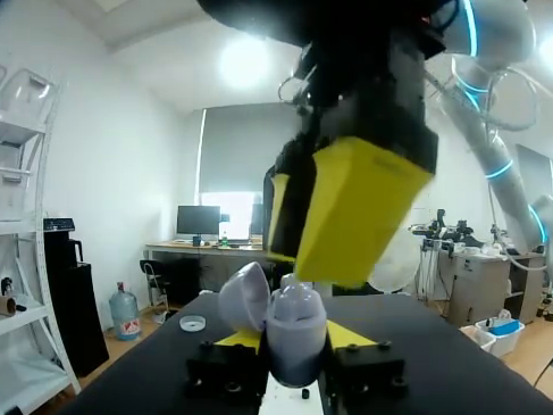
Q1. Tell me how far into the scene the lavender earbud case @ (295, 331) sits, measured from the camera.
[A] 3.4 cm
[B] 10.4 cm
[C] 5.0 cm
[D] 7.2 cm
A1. D

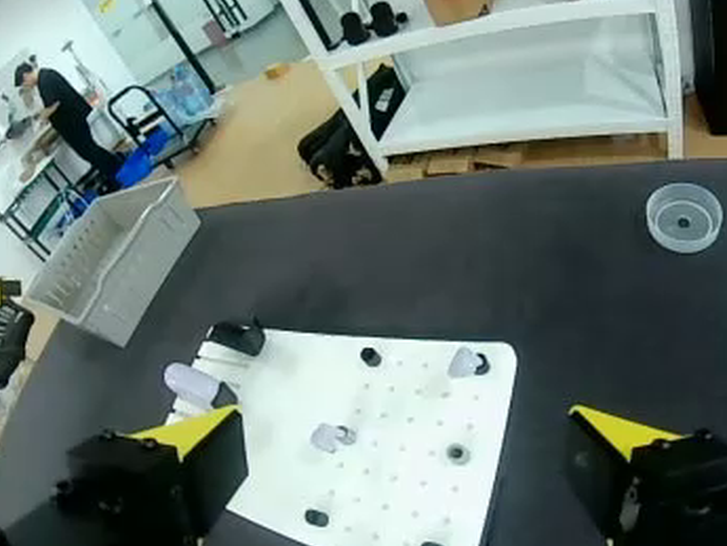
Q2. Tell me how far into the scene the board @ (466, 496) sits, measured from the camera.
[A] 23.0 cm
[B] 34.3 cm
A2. A

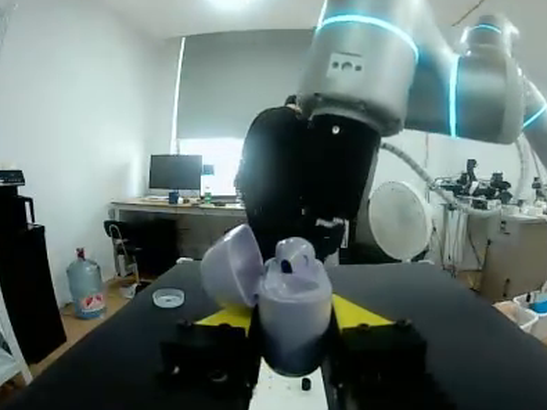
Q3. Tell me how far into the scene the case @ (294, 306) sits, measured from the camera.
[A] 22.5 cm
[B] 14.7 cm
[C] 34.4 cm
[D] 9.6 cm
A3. D

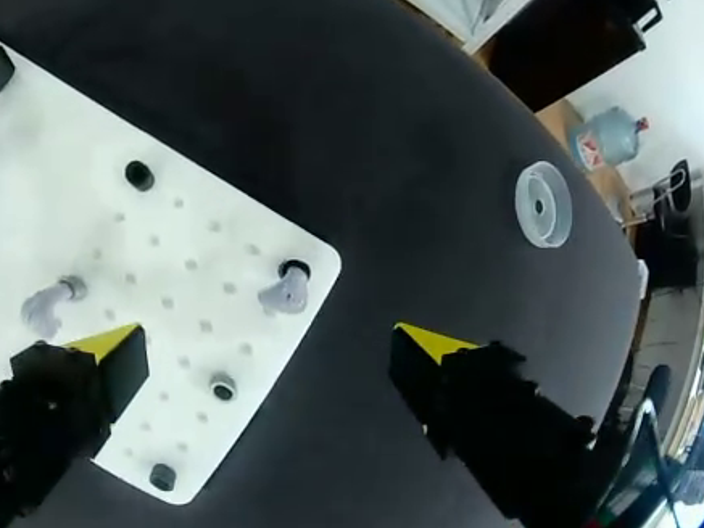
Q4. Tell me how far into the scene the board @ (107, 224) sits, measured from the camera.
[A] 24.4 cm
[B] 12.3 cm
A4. B

